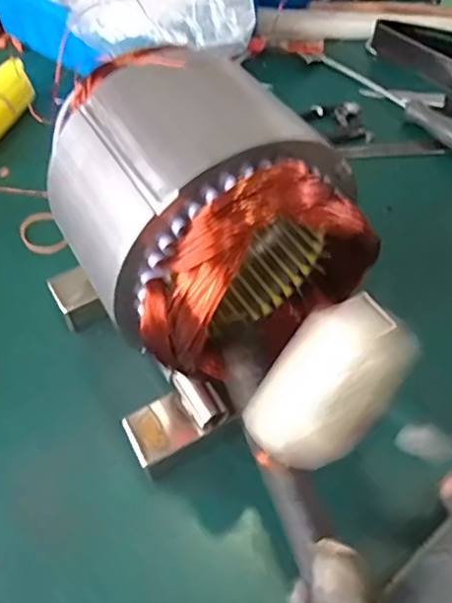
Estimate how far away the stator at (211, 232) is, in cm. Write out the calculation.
Opposite edges: (90, 76), (297, 328)
Physical size: about 19.1 cm
Size in the image = sqrt((297 - 90)^2 + (328 - 76)^2) = 326 px
Focal length: about 590 px
Depth = focal length * physical size / size in the image = 590 * 19.1 / 326 = 34.6 cm
